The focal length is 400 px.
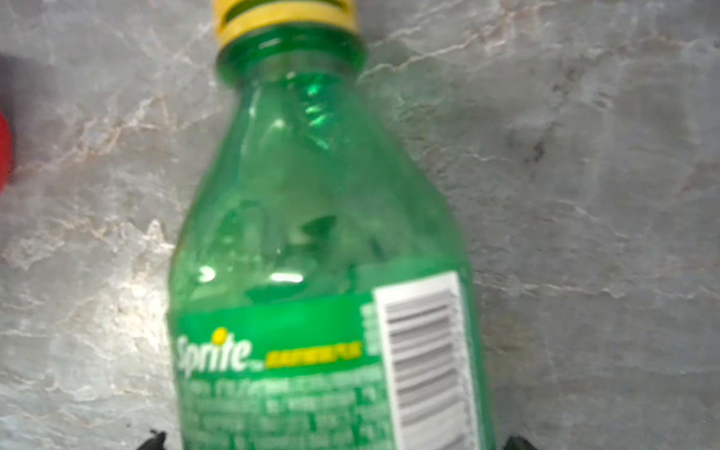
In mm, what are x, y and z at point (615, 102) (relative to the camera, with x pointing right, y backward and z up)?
(64, -107, 29)

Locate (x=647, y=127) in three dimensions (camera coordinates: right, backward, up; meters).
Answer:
(0.073, -0.107, 0.023)

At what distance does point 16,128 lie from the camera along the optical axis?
111 mm

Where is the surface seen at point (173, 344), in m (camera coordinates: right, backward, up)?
(-0.033, -0.069, -0.020)

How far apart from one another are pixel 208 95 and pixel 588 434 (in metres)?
0.140

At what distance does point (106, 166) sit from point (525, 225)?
119 mm

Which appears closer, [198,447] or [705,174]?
[198,447]

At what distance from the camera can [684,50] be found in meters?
0.105

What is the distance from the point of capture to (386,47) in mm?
106

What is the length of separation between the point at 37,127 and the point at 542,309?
152mm

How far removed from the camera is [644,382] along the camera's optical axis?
115 millimetres

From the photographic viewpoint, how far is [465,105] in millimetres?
107

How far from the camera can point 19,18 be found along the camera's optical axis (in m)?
0.107

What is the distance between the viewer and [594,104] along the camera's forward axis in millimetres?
107

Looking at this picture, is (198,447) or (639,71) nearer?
(198,447)

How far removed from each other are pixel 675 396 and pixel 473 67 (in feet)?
0.333

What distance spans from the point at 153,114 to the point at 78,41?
0.028 metres

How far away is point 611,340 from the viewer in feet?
0.375

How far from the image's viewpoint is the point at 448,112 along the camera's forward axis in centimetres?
10.8

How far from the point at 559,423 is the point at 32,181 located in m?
0.168
